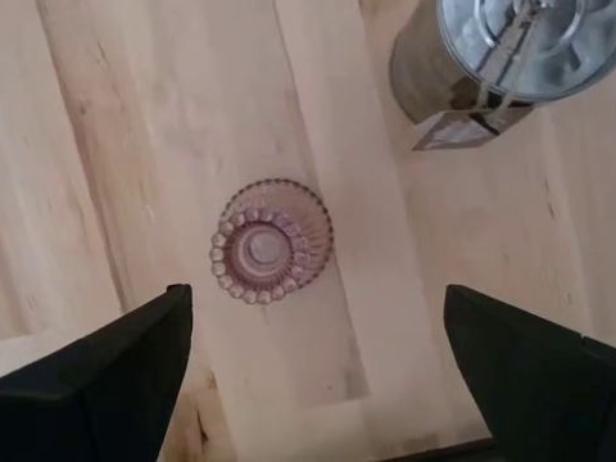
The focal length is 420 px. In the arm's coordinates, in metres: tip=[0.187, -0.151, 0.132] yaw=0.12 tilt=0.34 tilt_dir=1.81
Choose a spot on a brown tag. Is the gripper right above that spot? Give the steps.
Brown tag: pixel (457, 128)
Where the gripper would land: (314, 266)
Error right in the image ~ 0.061 m
Error up in the image ~ 0.063 m
Image right, in the arm's axes = (cos(yaw), sin(yaw)) = (cos(0.12), sin(0.12)) = (0.993, 0.120)
Image up, in the arm's axes = (-sin(yaw), cos(yaw)) = (-0.120, 0.993)
Move = error right * image right + error up * image up = 0.061 * (0.993, 0.120) + 0.063 * (-0.120, 0.993) = (0.053, 0.070) m
New position = tip + move = (0.187, -0.151) + (0.053, 0.070) = (0.240, -0.081) m
Distance to move = sqrt(0.053**2 + 0.070**2) = 0.088 m
Lined up (within 0.02 m)? 0.088 >= 0.02, so no
